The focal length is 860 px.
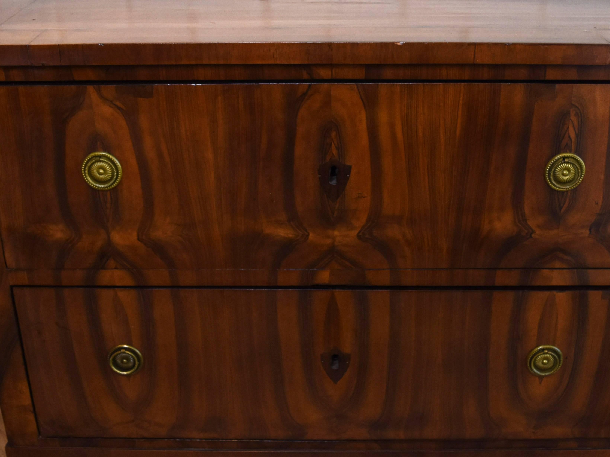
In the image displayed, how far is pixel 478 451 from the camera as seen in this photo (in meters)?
1.08

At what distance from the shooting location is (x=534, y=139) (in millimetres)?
886

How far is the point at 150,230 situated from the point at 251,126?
0.55 ft

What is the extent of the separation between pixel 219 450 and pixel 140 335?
0.19 metres

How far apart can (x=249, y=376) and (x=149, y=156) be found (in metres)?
0.30

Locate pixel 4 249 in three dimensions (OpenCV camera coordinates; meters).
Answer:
(-0.33, 0.02, 0.96)

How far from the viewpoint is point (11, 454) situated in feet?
3.58

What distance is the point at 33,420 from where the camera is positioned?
3.52 feet

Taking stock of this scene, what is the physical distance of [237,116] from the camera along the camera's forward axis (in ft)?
2.89

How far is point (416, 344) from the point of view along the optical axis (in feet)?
3.31

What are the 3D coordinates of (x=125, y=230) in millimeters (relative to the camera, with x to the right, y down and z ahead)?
(-197, 2, 946)

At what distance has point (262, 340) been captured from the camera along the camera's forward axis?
1014 mm

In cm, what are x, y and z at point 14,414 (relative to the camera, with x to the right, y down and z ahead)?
(-35, 23, 107)

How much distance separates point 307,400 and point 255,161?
321 mm

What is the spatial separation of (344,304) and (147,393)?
269 mm

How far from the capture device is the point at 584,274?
96cm

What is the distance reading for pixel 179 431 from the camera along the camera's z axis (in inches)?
42.5

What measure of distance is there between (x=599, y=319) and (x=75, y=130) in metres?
0.62
